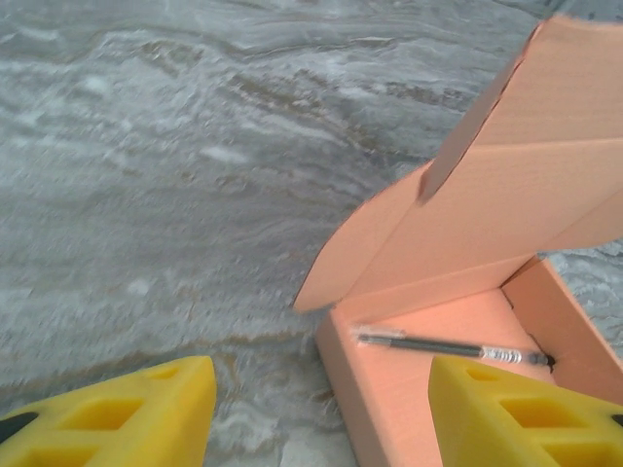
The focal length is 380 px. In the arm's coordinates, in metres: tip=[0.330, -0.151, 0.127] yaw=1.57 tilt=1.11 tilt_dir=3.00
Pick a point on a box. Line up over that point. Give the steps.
Box: at (433, 258)
Where the gripper would land: (259, 446)
Error right in the image ≈ 0.068 m
Error up in the image ≈ 0.074 m
Image right, in the arm's axes = (cos(yaw), sin(yaw)) = (cos(1.57), sin(1.57)) = (0.001, 1.000)
Image up, in the arm's axes = (-sin(yaw), cos(yaw)) = (-1.000, 0.001)
Move = error right × image right + error up × image up = 0.068 × (0.001, 1.000) + 0.074 × (-1.000, 0.001) = (-0.074, 0.068) m
New position = tip + move = (0.330, -0.151) + (-0.074, 0.068) = (0.256, -0.083) m
Length of the move = √((-0.074)² + 0.068²) = 0.100 m
Lined up before the move (within 0.02 m)? 0.100 ≥ 0.02, so no
